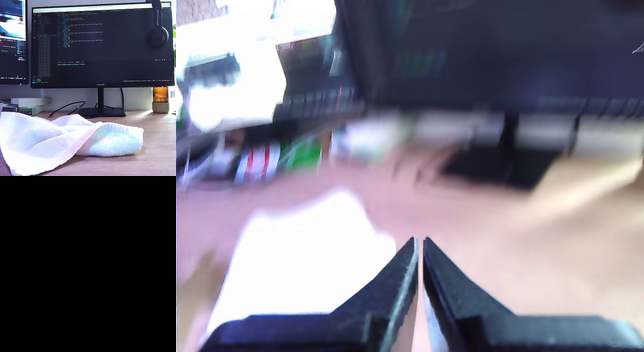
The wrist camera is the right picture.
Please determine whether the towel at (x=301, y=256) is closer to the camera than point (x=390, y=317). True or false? false
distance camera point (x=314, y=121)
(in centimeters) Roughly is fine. 79
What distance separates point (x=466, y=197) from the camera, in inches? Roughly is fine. 19
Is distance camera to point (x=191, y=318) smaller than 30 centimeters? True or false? false
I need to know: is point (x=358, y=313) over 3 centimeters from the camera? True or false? true
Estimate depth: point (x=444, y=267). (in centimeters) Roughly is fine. 10
